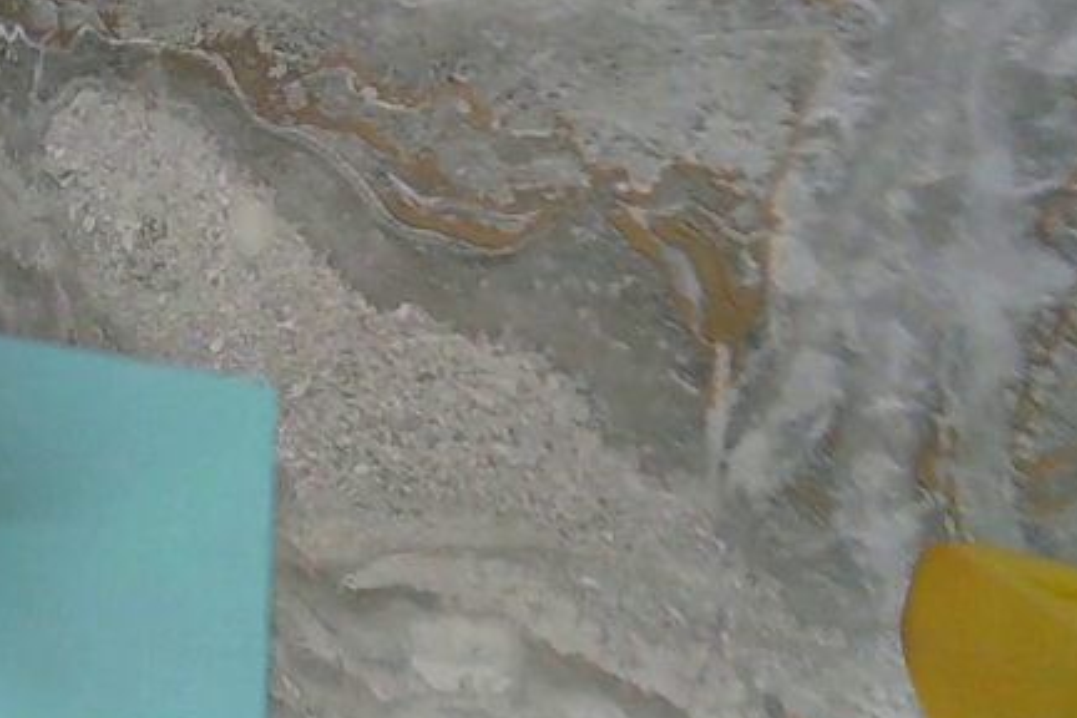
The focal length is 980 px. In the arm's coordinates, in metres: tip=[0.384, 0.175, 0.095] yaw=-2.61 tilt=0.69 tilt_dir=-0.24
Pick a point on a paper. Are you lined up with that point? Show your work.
Paper: pixel (18, 554)
Where the gripper would land if lowered straight down: (669, 448)
Offset right in the picture ≈ -0.165 m
Offset up in the picture ≈ -0.041 m
Picture right, in the arm's axes = (cos(yaw), sin(yaw)) = (cos(-2.61), sin(-2.61)) = (-0.862, -0.507)
Picture up, in the arm's axes = (-sin(yaw), cos(yaw)) = (0.507, -0.862)
Move = offset right × picture right + offset up × picture up = -0.165 × (-0.862, -0.507) + (-0.041) × (0.507, -0.862) = (0.121, 0.119) m
New position = tip + move = (0.384, 0.175) + (0.121, 0.119) = (0.505, 0.294) m
Length of the move = √(0.121² + 0.119²) = 0.170 m
Lined up (within 0.02 m)? 0.170 ≥ 0.02, so no
